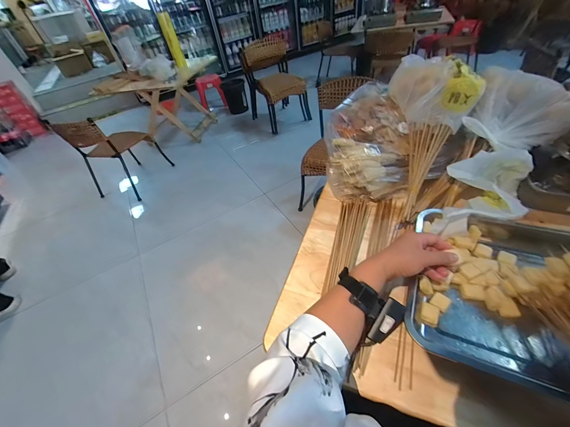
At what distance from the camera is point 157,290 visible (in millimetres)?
1185

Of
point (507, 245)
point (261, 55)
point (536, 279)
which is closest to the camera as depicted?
point (536, 279)

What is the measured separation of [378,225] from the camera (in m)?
0.568

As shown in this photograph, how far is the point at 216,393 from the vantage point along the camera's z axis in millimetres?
870

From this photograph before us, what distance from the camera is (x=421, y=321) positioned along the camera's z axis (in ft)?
1.348

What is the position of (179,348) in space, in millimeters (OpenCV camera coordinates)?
(-410, 526, 973)

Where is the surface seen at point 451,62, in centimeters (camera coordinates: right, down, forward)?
(36.6, -33.2, 55.0)

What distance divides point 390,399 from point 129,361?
3.393 ft

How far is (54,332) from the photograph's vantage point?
1102 millimetres

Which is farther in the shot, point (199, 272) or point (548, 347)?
point (199, 272)

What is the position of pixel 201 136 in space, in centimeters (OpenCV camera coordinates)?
(-75.0, -69.3, 225.0)

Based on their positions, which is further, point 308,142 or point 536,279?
point 308,142

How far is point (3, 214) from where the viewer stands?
1820 mm

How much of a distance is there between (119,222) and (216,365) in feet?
3.863

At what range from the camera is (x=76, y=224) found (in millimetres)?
1690

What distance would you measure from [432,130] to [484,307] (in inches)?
15.02

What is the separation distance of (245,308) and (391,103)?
0.903 metres

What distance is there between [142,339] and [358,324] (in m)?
1.038

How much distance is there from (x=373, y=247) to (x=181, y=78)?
7.279 feet

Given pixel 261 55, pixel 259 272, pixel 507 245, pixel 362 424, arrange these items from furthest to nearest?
1. pixel 261 55
2. pixel 259 272
3. pixel 507 245
4. pixel 362 424

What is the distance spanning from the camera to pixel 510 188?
56.7cm

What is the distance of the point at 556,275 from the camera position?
1.186 ft
